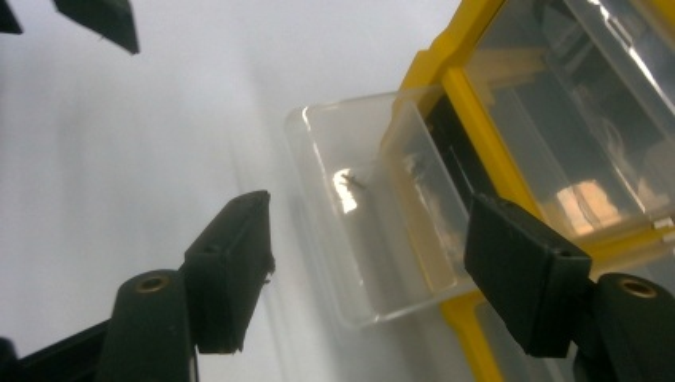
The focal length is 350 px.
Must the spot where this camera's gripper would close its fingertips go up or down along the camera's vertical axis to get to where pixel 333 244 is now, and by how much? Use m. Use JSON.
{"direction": "down", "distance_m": 0.019}

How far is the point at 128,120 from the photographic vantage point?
28.3 centimetres

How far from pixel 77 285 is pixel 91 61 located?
7.66 inches

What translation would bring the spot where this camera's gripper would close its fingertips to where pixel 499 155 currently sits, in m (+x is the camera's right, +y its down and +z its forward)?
(0.077, -0.025, 0.071)

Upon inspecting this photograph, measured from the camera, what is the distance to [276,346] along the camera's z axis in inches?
9.17

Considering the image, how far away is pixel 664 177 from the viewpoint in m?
0.126

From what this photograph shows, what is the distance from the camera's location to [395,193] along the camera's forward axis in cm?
26.6

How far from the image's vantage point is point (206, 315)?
69 millimetres

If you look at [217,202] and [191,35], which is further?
[191,35]

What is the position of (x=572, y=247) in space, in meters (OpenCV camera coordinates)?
(0.048, 0.012, 0.070)

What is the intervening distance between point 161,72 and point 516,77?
0.936 feet

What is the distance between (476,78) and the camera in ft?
0.639

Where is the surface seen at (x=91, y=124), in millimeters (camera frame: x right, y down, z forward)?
(-197, -53, 275)

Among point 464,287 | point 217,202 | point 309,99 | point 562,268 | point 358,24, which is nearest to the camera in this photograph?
point 562,268

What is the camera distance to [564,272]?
68 millimetres

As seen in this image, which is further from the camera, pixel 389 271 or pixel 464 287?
pixel 389 271

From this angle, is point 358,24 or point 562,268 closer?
point 562,268

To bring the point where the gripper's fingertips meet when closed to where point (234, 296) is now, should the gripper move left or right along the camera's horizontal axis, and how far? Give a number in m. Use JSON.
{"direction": "left", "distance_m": 0.030}

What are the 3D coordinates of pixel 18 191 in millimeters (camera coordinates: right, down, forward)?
(-227, 1, 245)

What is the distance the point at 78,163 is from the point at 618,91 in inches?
13.13

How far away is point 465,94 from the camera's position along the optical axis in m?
0.197

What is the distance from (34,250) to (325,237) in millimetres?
209

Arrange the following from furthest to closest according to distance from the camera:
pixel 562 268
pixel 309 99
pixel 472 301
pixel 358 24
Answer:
pixel 358 24 > pixel 309 99 > pixel 472 301 > pixel 562 268

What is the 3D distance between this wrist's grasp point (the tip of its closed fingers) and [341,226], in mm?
55

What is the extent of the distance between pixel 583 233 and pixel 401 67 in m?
0.257

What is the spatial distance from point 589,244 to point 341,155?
0.512ft

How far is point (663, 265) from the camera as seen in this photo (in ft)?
0.429
